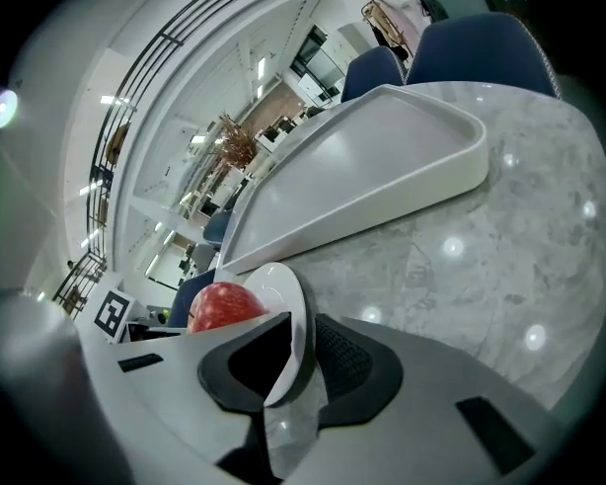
Give me the depth of the surface at x=255, y=202.
A. 377 millimetres
B. 1331 millimetres
C. 708 millimetres
A
Give me the depth of the surface at x=332, y=263.
A. 129 millimetres
B. 282 millimetres
A
Give me the depth of the surface at x=317, y=206.
A. 263 millimetres
B. 169 millimetres
B
Give me the depth of the surface at x=416, y=167.
A. 91 millimetres
B. 42 millimetres
A
Give me the depth of the surface at x=183, y=127.
A. 1394 millimetres
B. 2321 millimetres
B
Give me the depth of the surface at x=230, y=156.
A. 273 millimetres
B. 899 millimetres
C. 495 millimetres
C
What distance is the surface at x=335, y=140 from the camera at?
A. 139 millimetres
B. 337 millimetres
C. 216 millimetres
C
